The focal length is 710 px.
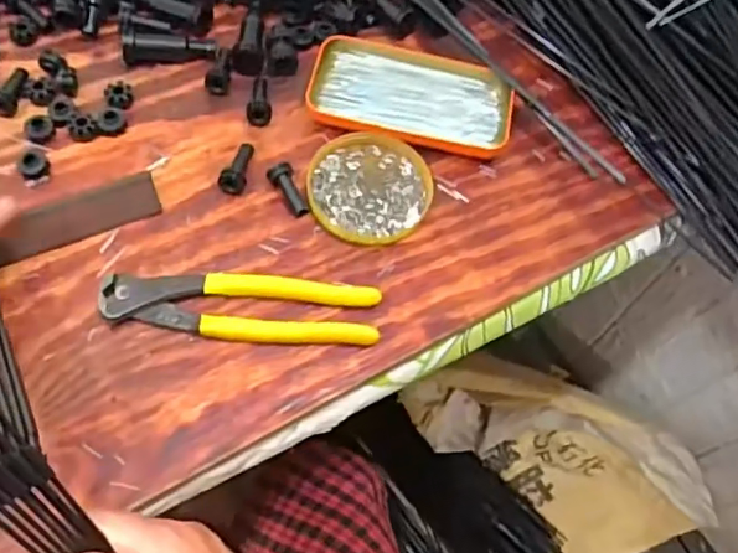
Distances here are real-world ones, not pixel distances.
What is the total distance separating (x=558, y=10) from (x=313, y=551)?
0.472 meters

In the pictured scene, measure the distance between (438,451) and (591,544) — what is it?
28.2 cm

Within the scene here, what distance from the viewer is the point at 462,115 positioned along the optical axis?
20.65 inches

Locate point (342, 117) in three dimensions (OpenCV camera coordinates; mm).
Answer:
(-19, -114, 511)

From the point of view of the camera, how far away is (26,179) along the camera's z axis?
0.462 m

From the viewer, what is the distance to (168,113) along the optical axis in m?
0.501

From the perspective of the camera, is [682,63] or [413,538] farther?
[413,538]

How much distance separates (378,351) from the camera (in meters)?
0.436

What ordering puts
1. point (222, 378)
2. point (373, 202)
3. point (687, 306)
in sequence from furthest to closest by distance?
point (687, 306), point (373, 202), point (222, 378)

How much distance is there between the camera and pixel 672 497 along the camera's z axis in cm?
106.6

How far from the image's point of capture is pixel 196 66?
20.61 inches

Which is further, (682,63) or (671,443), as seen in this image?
(671,443)

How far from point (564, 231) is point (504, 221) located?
43 millimetres

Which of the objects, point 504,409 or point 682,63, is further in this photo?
point 504,409

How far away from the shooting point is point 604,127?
1.786 feet

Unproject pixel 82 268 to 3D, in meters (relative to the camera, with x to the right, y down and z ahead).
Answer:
(-0.180, -0.005, 0.440)

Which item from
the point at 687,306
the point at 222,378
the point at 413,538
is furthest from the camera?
the point at 413,538

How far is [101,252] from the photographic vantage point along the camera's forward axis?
0.443 metres

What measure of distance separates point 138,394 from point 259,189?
16.0 centimetres

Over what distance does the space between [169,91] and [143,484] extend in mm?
279

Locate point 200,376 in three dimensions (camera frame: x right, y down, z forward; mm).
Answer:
(-99, 58, 414)

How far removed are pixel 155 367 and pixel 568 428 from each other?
839 mm

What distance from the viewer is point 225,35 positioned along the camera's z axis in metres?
0.545
